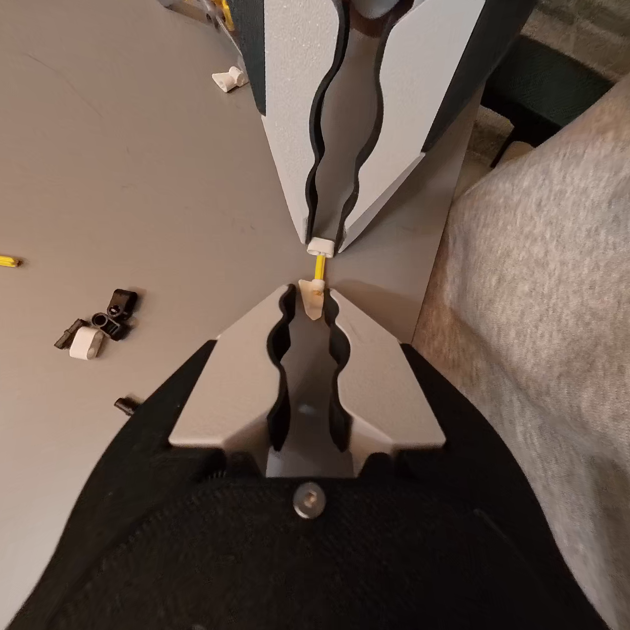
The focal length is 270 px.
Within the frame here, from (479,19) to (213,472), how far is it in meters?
0.143

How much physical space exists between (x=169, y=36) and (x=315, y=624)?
0.931ft

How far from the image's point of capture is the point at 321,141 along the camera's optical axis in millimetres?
119

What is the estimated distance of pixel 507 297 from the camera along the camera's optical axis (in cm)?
13.2

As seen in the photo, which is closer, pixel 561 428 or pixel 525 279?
pixel 561 428

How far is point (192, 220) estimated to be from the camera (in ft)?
0.511

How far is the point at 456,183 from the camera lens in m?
0.184

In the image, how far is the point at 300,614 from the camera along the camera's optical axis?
1.49 inches

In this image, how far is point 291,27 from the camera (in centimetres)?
8.8

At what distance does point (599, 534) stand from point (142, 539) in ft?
0.530

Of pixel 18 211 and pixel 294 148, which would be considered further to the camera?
pixel 18 211

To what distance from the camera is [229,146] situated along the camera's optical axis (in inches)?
6.63

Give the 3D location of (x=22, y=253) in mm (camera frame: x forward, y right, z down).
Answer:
(140, -153, -32)

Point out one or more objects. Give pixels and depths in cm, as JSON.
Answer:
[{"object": "small white connector", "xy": [321, 246], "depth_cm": 15.6}, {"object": "loose yellow axle", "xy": [6, 260], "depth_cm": 13.4}, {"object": "black pin", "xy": [125, 402], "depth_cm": 12.8}, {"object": "short yellow axle", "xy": [320, 268], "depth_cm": 15.5}, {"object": "grey table", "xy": [150, 170], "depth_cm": 15.9}]

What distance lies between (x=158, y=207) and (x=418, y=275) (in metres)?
0.159

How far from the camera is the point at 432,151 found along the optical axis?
187mm

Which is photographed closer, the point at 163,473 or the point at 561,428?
the point at 163,473

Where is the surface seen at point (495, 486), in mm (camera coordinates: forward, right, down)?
(56, 38, 36)
